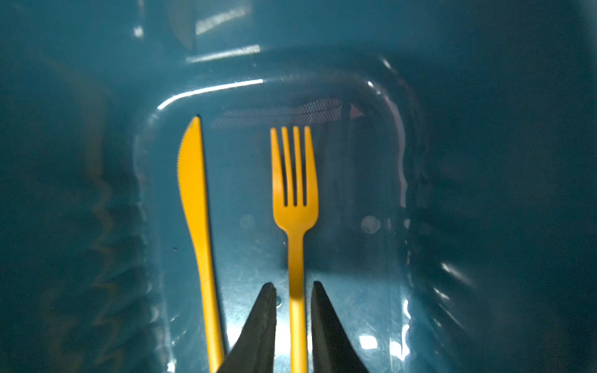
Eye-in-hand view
Q: How far is the slim orange-yellow plastic fork located at <295, 218> beyond where the jaws currently end, along the gripper axis? Roughly is fine.
A: About 24 mm
Q: does the gripper need to shift left to line up with the dark blue oval tub located at <420, 162>
Return a boolean.
A: False
Q: Can you tell how far the dark blue oval tub located at <420, 162> is from the camera? Roughly is fine.
A: About 89 mm
